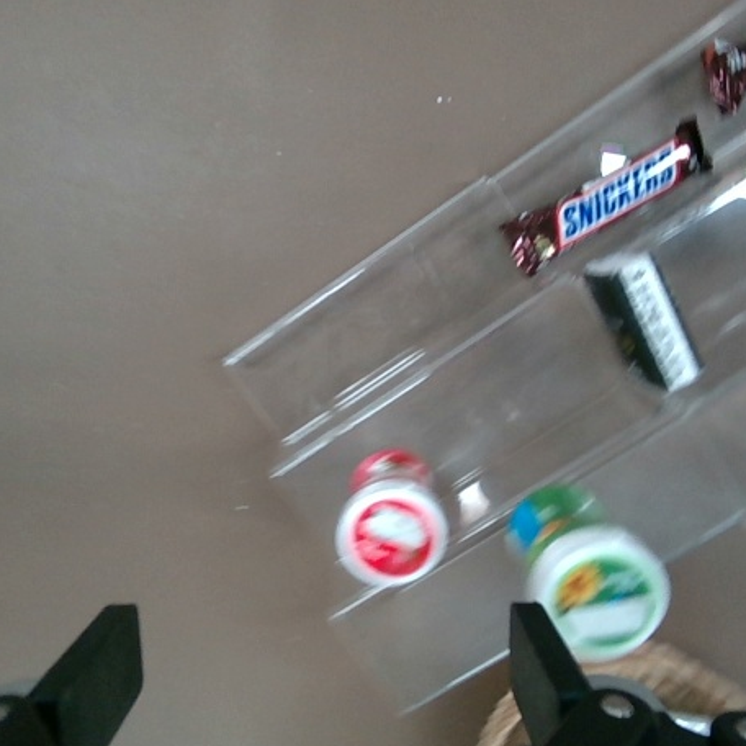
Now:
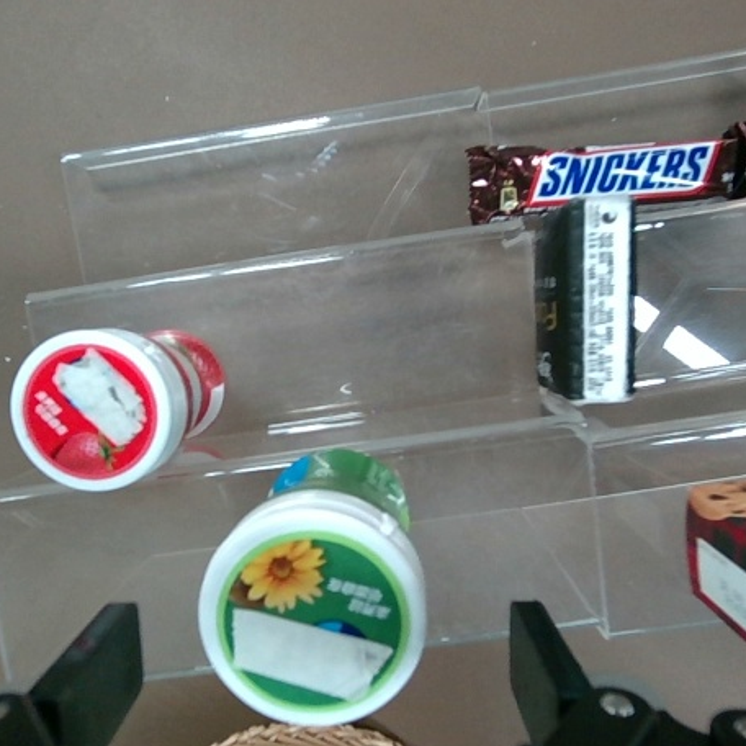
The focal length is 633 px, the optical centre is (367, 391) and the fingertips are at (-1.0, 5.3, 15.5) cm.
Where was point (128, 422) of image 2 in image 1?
[418, 533]
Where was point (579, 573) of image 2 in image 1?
[718, 489]
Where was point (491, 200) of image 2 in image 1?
[534, 255]
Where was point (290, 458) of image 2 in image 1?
[511, 507]
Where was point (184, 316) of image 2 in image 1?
[378, 439]
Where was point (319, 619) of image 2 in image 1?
[610, 597]
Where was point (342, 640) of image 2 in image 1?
[625, 601]
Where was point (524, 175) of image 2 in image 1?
[548, 227]
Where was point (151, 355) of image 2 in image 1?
[411, 489]
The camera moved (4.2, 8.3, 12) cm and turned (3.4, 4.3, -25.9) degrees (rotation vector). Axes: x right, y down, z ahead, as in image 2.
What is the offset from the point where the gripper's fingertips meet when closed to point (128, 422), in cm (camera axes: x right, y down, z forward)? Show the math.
Match in image 1: (418, 533)
Lens distortion: small
Corrected for the turn = (418, 533) rotated by (-3.4, -4.3, 25.9) degrees = (296, 569)
Shift in x = 296 - 128 = 168 px
Pixels from centre = 296 - 367 = -71 px
Depth = (focal length * move right - pixels from centre * move ahead) / shift = (633 * 4.2 - (-71) * 12) / 168 = (2658.6 - (-852)) / 168 = 3510.6 / 168 = 20.9 cm
Right of the camera = (x - centre x) * depth / focal length = (128 - 367) * 20.9 / 633 = -7.9 cm
Down from the camera = (y - centre y) * depth / focal length = (422 - 391) * 20.9 / 633 = 1.0 cm
Offset = (right, down, depth) - fingertips = (-7.9, 1.0, 20.9) - (-1.0, 5.3, 15.5) = (-6.9, -4.3, 5.4) cm
Between the fingers? no
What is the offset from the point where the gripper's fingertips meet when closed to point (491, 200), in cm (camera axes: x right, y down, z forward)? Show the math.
Match in image 1: (534, 255)
Lens distortion: small
Corrected for the turn = (534, 255) rotated by (-3.4, -4.3, 25.9) degrees = (518, 368)
Shift in y = 368 - 200 = 168 px
Pixels from centre = 368 - 391 = -23 px
Depth = (focal length * move down - pixels from centre * move ahead) / shift = (633 * 8.3 - (-23) * 12) / 168 = (5253.9 - (-276)) / 168 = 5529.9 / 168 = 32.9 cm
Right of the camera = (x - centre x) * depth / focal length = (491 - 367) * 32.9 / 633 = 6.4 cm
Down from the camera = (y - centre y) * depth / focal length = (200 - 391) * 32.9 / 633 = -9.9 cm
Offset = (right, down, depth) - fingertips = (6.4, -9.9, 32.9) - (-1.0, 5.3, 15.5) = (7.4, -15.2, 17.4) cm
Between the fingers? no
